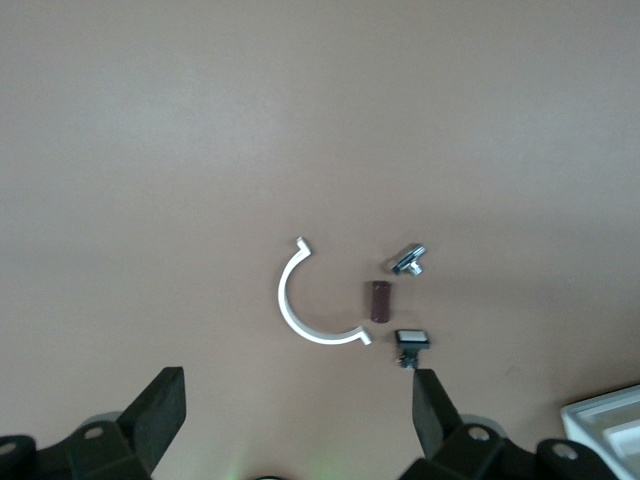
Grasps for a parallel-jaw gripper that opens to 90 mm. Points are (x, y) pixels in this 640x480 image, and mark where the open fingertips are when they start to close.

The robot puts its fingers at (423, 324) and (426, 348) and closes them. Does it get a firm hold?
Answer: Yes

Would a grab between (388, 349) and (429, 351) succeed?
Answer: Yes

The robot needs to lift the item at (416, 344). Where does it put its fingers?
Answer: [[385, 339], [434, 346]]

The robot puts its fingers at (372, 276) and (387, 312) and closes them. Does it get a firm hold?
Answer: No

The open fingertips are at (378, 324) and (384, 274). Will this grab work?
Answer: Yes

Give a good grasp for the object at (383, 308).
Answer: [[365, 299], [394, 300]]

